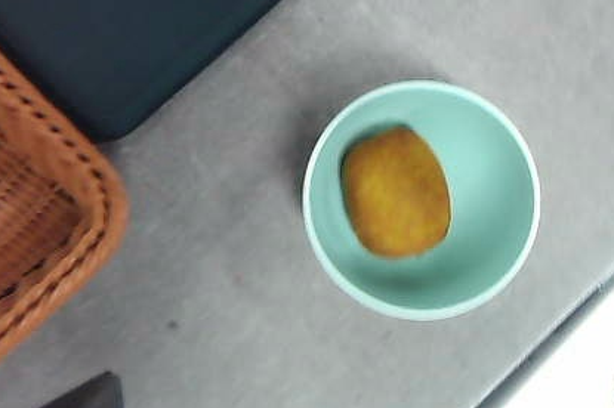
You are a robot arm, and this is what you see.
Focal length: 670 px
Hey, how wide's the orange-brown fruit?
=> approximately 5.5 centimetres
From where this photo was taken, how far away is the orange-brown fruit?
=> approximately 34.9 centimetres
